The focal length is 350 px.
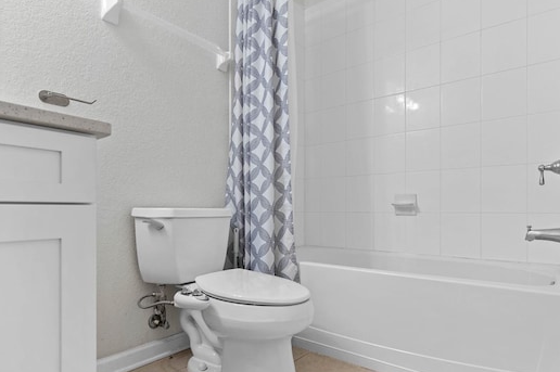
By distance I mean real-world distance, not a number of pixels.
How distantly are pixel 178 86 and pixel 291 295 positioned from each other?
1.16 meters

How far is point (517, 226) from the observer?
1.79 meters

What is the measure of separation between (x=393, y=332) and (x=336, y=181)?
1188 millimetres

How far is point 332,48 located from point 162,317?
2.05 meters

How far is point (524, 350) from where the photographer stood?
3.97 ft

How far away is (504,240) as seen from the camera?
1821 mm

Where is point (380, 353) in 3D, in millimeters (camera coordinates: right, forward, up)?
(430, 1505, -718)

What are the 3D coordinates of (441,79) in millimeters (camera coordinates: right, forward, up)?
(923, 2073, 608)

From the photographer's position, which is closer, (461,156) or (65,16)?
(65,16)

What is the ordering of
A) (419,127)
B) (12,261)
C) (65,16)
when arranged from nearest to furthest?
(12,261) → (65,16) → (419,127)

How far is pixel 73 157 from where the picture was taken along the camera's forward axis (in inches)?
28.2

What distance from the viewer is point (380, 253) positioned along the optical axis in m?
2.19

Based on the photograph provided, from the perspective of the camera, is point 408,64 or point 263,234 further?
point 408,64

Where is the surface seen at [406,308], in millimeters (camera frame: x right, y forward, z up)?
(520, 1451, -505)

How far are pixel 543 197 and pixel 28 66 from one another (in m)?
2.27

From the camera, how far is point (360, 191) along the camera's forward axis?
235 cm

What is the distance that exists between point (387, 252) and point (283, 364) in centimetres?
115

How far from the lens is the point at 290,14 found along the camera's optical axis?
185cm

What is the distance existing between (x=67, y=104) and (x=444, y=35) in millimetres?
1971

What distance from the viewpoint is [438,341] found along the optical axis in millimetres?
1375

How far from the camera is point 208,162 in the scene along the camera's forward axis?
1892 millimetres

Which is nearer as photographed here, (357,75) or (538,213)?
(538,213)

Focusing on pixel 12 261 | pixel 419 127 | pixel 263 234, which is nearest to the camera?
pixel 12 261
